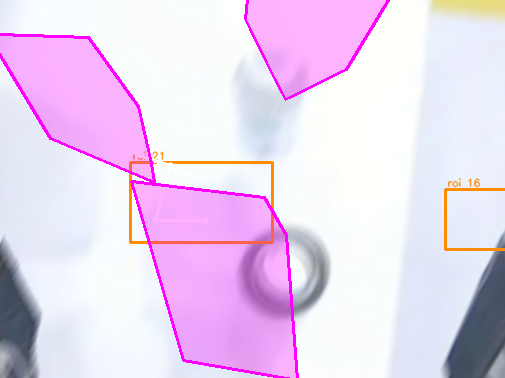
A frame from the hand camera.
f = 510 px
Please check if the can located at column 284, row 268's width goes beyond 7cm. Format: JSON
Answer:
{"estimate": false}
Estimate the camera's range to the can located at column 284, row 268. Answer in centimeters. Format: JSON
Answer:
{"estimate_cm": 33.4}
